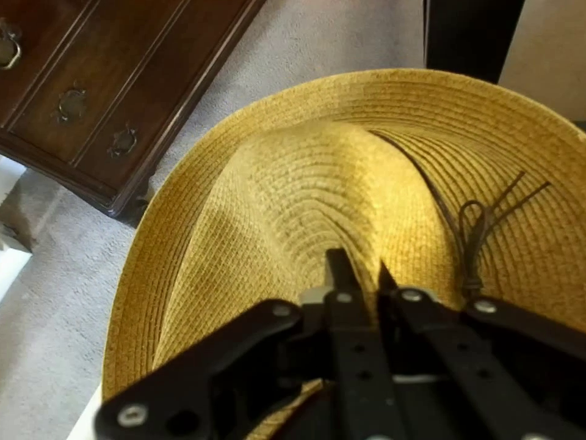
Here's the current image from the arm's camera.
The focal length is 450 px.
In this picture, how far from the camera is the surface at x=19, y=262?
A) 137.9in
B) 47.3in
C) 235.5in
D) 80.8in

B

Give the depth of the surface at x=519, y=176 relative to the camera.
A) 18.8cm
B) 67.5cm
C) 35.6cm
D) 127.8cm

A

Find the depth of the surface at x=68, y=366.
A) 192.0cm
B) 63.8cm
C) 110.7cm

C

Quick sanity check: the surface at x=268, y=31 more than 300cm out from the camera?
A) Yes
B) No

B

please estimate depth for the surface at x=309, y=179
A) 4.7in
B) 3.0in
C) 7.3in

C

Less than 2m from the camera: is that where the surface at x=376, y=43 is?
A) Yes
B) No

A

